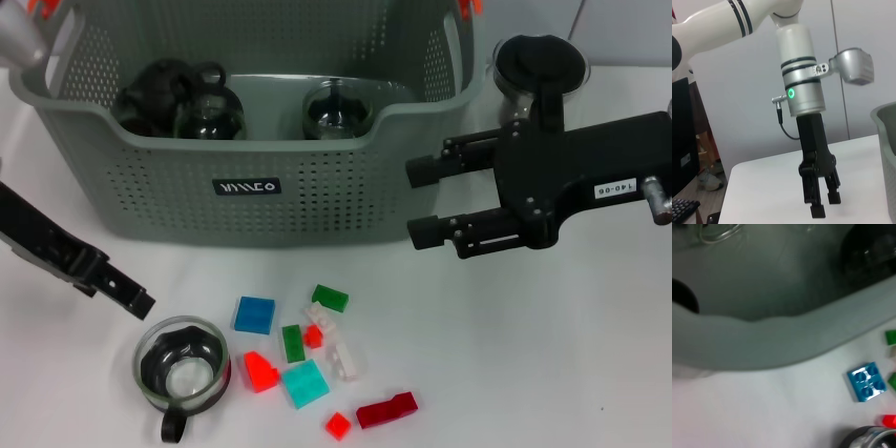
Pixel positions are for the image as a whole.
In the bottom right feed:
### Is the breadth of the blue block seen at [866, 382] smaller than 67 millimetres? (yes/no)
yes

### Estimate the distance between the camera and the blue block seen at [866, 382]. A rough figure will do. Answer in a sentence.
I'd say 279 millimetres.

